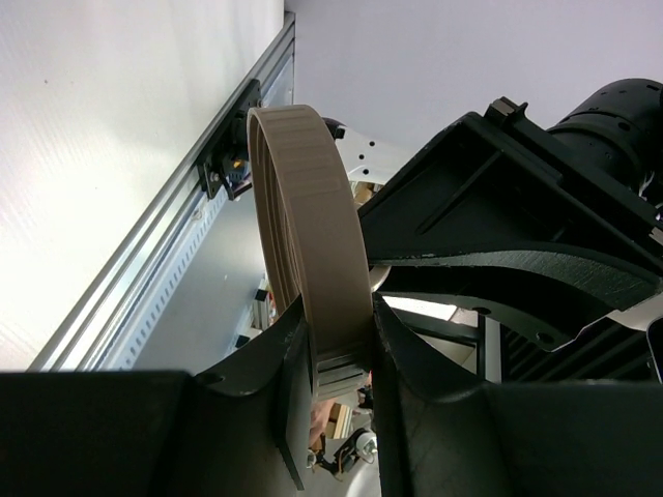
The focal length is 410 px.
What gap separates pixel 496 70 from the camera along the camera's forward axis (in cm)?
71.5

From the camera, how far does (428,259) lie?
156 mm

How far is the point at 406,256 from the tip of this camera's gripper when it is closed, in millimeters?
31

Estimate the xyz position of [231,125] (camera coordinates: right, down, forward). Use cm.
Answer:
(-13.8, -16.2, 52.9)

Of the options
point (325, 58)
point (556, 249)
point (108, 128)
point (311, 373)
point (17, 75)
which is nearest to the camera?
point (311, 373)

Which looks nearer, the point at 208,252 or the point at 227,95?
the point at 227,95

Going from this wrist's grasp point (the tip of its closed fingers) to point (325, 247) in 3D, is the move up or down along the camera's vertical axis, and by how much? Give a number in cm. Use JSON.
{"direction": "up", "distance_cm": 1.9}

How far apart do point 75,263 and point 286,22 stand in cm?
57.5

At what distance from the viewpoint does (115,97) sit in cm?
30.7

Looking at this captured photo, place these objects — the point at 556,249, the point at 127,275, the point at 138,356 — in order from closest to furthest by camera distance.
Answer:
1. the point at 556,249
2. the point at 127,275
3. the point at 138,356

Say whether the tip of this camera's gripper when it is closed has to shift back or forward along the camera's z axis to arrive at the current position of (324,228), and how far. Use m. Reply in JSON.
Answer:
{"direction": "back", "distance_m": 0.038}

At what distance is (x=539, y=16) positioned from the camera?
63.6 cm

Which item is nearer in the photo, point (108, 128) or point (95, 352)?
point (108, 128)

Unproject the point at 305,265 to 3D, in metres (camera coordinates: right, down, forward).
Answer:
(-0.009, 0.004, 0.109)

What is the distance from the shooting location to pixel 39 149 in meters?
0.249

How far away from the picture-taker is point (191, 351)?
0.617 meters

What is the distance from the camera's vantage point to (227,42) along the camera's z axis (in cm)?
48.0

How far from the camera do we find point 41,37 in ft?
0.758

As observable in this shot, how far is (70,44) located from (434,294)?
269 mm

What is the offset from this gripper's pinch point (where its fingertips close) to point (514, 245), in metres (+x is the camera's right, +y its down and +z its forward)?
(0.066, -0.020, 0.002)

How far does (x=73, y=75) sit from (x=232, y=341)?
67.5 cm

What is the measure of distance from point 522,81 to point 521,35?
8.0cm

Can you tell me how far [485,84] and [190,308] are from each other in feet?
2.090

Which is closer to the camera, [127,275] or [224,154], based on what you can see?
[127,275]

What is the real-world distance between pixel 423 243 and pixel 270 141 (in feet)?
0.238

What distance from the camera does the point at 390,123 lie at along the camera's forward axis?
845mm

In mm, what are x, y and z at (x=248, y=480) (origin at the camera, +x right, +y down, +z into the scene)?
(-13, 33, 57)
